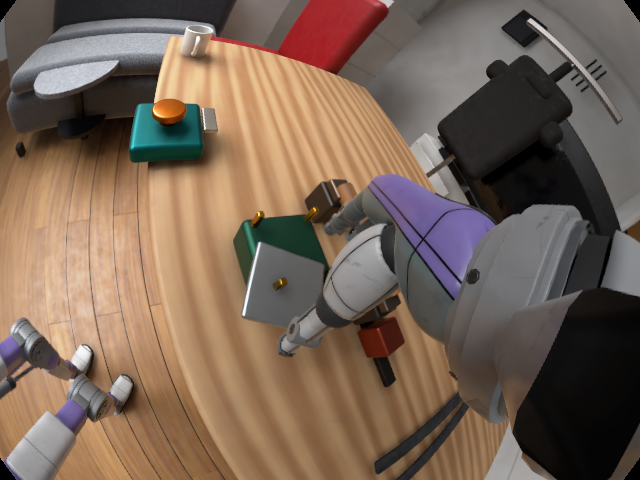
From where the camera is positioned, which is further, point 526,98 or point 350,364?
point 526,98

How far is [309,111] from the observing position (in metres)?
0.562

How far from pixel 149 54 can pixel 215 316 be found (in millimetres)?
1192

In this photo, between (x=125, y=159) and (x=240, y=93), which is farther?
(x=125, y=159)

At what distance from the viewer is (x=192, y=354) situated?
21.5cm

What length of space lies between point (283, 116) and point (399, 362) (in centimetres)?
57.5

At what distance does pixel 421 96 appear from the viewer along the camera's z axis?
190.8cm

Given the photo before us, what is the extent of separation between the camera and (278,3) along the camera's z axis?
113.0 centimetres

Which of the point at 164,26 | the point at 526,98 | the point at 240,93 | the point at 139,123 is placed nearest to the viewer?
the point at 139,123

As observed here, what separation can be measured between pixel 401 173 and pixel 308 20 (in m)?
0.996

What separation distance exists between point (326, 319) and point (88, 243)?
1.153 metres

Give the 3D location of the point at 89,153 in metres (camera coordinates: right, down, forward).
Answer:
(-1.252, -0.470, 0.758)

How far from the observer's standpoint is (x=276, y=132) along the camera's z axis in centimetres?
45.1

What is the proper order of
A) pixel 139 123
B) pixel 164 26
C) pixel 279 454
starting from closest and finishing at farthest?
pixel 279 454
pixel 139 123
pixel 164 26

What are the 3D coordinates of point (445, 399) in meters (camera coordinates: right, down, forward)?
(0.286, 0.364, 0.391)

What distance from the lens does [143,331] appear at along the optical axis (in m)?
0.688

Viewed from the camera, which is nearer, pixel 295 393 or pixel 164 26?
pixel 295 393

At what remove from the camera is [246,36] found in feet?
4.393

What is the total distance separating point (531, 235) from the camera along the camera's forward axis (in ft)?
0.115

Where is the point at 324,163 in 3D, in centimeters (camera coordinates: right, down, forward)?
(1.0, -16.7, 48.9)

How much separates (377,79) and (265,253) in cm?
286.5

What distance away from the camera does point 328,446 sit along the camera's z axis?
23.7 centimetres

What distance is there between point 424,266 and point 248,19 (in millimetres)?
2160
